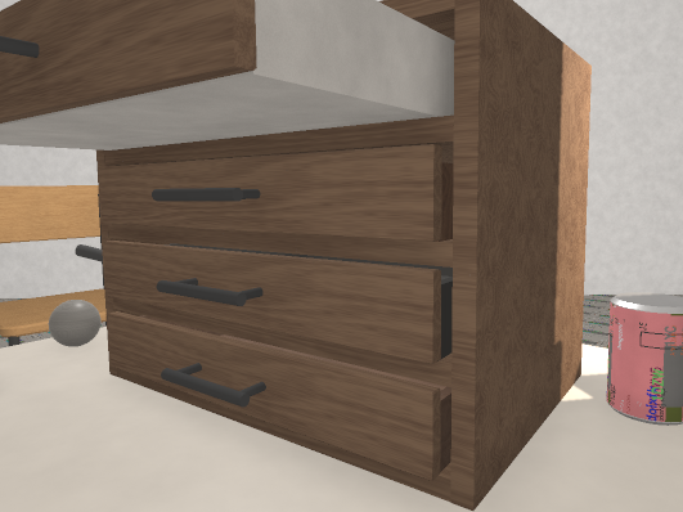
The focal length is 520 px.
**Question:** What's the depth of the ball seen at <75, 323> in this frame (m)? A rough figure will do.
**Answer:** around 0.72m

**Question:** Let me know whether the can seen at <654, 356> is farther from the camera than 0.3m. True or false?
**Answer:** true

**Question:** How far from the camera would you say point <124, 272> is (m)? A rough figure will do.
**Answer:** around 0.57m

**Question:** Estimate depth: point <512, 269>. Report lengths in m. A rough figure will do.
**Answer:** around 0.39m

**Question:** point <403, 355> further than 0.2m from cam
True or false?
**Answer:** true

**Question:** Give the 3D distance separating the can seen at <654, 356> and the ball seen at <75, 323>. Report lengths in m. A rough figure will do.
**Answer:** around 0.69m

